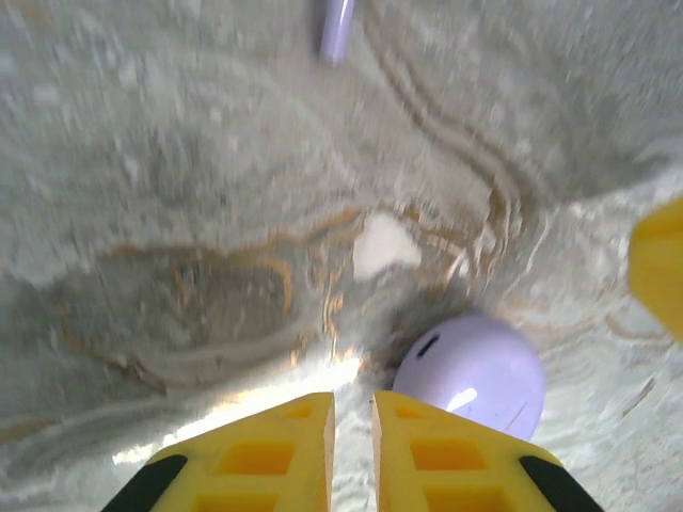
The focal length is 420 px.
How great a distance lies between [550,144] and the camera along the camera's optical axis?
136 mm

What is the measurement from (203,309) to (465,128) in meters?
0.09

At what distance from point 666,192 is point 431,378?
13.3cm

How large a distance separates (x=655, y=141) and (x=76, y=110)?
188mm

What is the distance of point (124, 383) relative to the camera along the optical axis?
94 millimetres

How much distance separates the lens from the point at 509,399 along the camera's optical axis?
0.12m

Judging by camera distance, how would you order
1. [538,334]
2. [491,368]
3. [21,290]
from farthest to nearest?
[538,334] > [491,368] > [21,290]

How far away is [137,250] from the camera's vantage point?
0.09 metres

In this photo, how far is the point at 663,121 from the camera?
0.16 meters

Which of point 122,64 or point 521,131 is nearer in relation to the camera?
point 122,64

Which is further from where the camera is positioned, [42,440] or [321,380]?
[321,380]

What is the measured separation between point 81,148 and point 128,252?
0.02 m

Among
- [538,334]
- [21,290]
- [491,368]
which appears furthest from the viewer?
[538,334]

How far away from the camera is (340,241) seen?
0.11 meters

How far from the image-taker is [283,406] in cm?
8.1

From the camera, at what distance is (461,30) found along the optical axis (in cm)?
11.5

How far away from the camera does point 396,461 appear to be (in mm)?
61

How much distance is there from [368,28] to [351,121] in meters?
0.02

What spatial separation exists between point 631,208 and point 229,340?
0.15 m

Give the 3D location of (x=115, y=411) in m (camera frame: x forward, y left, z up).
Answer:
(0.094, 0.053, -0.035)

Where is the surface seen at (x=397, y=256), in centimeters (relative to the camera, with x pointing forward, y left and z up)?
(11.9, -1.4, 0.0)

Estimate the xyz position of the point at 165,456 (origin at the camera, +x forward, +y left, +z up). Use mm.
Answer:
(65, 28, -31)

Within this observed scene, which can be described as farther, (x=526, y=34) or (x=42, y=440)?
(x=526, y=34)
